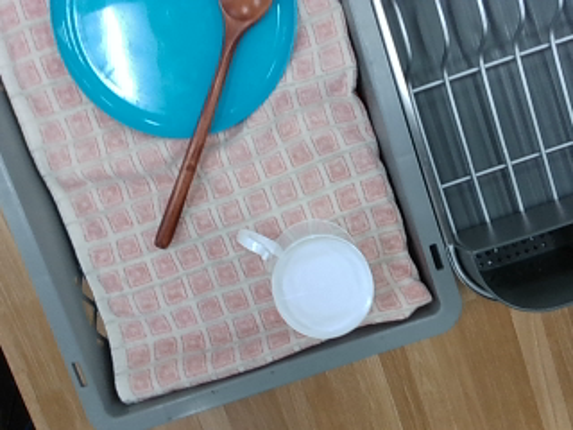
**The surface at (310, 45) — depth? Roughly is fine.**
Approximately 40 centimeters.

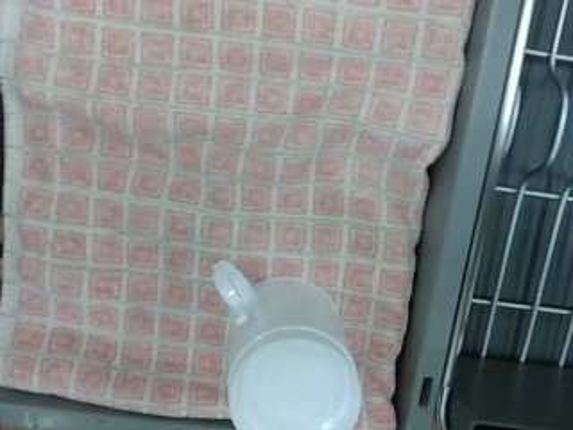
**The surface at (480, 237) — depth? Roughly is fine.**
Approximately 31 centimeters.

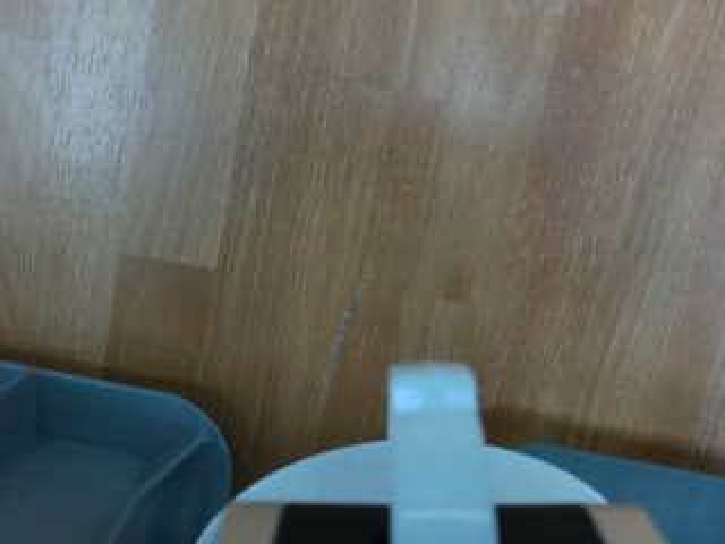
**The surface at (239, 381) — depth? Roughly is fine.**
Approximately 20 centimeters.

